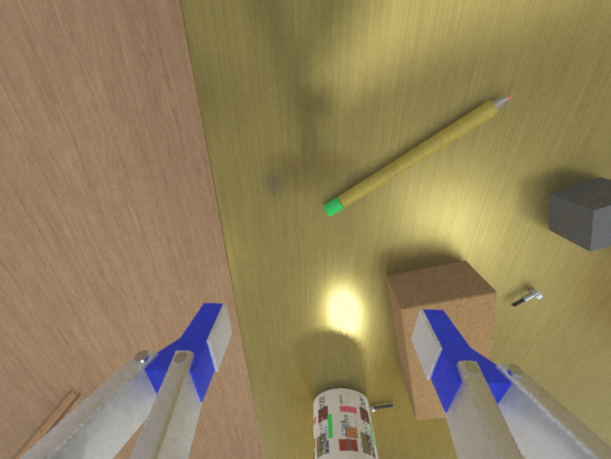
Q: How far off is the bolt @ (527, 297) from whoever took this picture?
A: The bolt @ (527, 297) sits about 9.5 in away.
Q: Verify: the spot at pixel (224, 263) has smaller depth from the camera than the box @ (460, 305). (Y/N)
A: N.
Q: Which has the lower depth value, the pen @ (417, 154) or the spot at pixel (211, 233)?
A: The pen @ (417, 154) is closer.
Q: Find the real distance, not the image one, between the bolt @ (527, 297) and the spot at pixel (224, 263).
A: Just about 48.8 in.
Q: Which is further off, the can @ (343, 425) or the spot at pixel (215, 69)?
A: The can @ (343, 425) sits farther back.
